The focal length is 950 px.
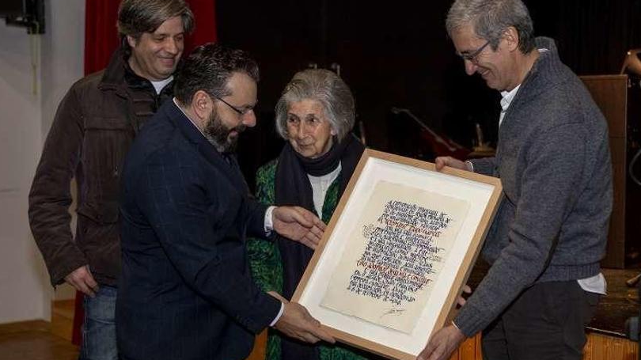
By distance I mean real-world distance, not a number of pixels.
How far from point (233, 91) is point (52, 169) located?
35.9 inches

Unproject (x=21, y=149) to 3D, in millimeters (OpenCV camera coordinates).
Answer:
(-1809, -182, 5782)

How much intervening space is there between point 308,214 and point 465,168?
493 mm

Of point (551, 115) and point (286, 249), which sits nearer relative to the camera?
point (551, 115)

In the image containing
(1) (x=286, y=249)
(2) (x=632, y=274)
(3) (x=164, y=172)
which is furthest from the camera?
(2) (x=632, y=274)

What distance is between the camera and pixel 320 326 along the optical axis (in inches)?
104

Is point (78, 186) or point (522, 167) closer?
point (522, 167)

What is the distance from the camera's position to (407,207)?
270 centimetres

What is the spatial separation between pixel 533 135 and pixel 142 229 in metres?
1.00

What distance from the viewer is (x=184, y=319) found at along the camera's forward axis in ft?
7.86

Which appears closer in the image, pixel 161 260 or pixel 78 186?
pixel 161 260

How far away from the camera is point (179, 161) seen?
232 cm

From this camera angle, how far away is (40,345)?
560cm

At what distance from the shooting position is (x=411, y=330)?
2.55 meters

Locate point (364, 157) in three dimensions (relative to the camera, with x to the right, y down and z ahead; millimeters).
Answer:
(130, -65, 2810)

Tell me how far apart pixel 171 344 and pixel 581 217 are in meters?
1.08

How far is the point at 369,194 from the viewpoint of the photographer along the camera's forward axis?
2770mm

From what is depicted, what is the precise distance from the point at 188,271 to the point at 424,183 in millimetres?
762

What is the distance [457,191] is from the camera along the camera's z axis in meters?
2.62

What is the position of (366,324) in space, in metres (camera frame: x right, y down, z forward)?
(0.13, 0.40, 2.63)

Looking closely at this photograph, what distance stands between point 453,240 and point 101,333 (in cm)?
114

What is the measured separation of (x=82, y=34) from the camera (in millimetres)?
5796

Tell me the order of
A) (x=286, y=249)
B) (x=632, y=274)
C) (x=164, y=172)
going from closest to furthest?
(x=164, y=172)
(x=286, y=249)
(x=632, y=274)
